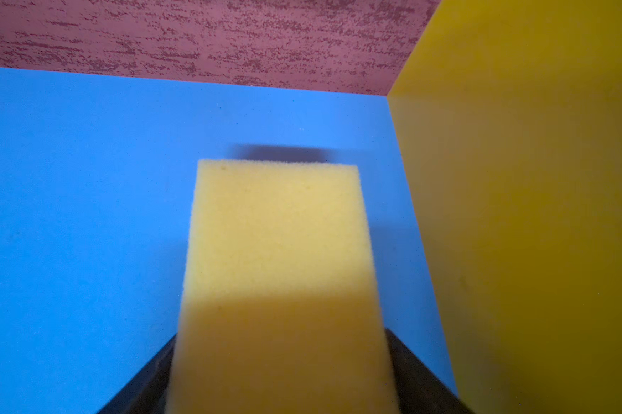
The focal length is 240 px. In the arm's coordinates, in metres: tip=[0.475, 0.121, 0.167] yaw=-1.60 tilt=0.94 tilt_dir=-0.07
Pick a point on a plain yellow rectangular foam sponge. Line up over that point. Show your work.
Plain yellow rectangular foam sponge: at (268, 215)
Spot straight below the gripper: (279, 345)
Error right in the picture ≈ -0.007 m
Error up in the picture ≈ 0.042 m
Picture right, in the arm's axes = (cos(yaw), sin(yaw)) = (cos(-1.60), sin(-1.60)) = (-0.029, -1.000)
Picture up, in the arm's axes = (-sin(yaw), cos(yaw)) = (1.000, -0.029)
Move = error right · picture right + error up · picture up = -0.007 · (-0.029, -1.000) + 0.042 · (1.000, -0.029) = (0.042, 0.006) m
Target = tip + move = (0.475, 0.121) + (0.042, 0.006) = (0.517, 0.127) m
Distance to move = √(0.042² + 0.006²) = 0.042 m
Already lined up (within 0.02 m)? 0.042 ≥ 0.02, so no
